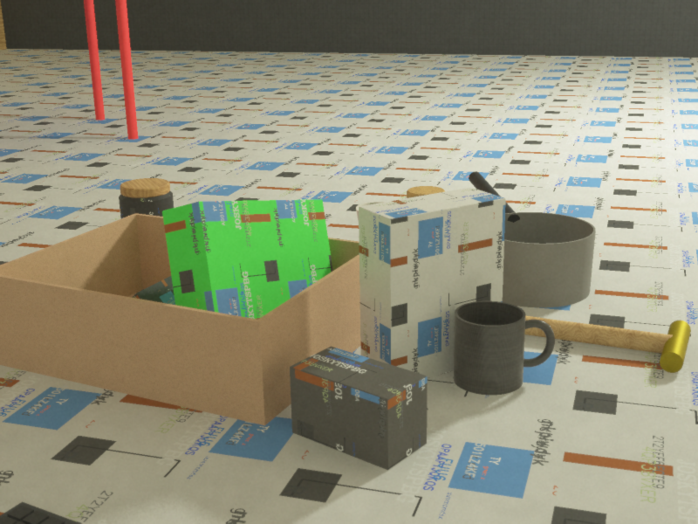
Distance of the hammer @ [625, 339] from the lens? Answer in centimeters. Answer in JSON.
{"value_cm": 118.2}
how far between the point at [381, 212] and the hammer @ [625, 339]
Answer in centimeters. Answer in JSON.
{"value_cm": 36.4}
Which is further off, the box @ [245, 253] or the point at [559, 177]? Answer in JSON.
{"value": "point at [559, 177]"}
The point at [559, 177] and the pot @ [544, 263]: distance? Answer in centimeters. Answer in JSON.
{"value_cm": 82.6}
Which has the lower depth value, the pot @ [544, 263] or the mug @ [494, 347]? Answer in JSON.
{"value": "mug"}
